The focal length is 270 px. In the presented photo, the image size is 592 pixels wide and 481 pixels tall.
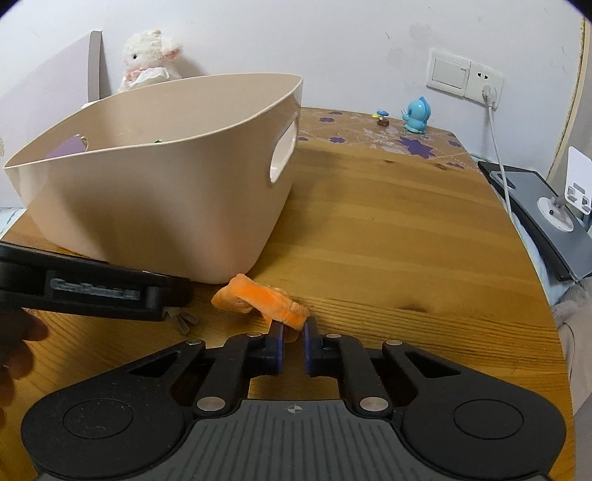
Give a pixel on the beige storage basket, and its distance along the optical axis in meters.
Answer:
(155,207), 0.135 meters

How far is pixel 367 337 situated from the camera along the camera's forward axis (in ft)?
0.571

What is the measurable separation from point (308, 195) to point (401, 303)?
5.89 inches

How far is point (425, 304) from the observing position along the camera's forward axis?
191 mm

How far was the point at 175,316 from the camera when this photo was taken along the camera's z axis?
181 mm

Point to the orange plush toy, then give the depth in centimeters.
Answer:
[260,299], 13.5 centimeters

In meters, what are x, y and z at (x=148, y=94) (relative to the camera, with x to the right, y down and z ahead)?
(-0.188, -0.213, 0.272)

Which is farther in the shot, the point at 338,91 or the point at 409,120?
the point at 338,91

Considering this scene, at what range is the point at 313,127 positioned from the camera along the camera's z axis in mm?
437

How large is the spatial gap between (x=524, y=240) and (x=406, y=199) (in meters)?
0.269

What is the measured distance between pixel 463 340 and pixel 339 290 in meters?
0.102

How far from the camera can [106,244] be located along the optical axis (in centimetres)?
17.7

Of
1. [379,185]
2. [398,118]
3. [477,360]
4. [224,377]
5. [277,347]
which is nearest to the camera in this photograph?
[224,377]

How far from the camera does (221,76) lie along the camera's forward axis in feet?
0.822

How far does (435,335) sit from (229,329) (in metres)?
0.143

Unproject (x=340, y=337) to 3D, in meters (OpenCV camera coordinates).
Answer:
(0.017, 0.029, 0.099)

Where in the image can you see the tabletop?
(388, 229)

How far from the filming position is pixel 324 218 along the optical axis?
259mm

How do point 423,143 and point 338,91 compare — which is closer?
point 423,143

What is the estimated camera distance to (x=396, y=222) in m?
0.256
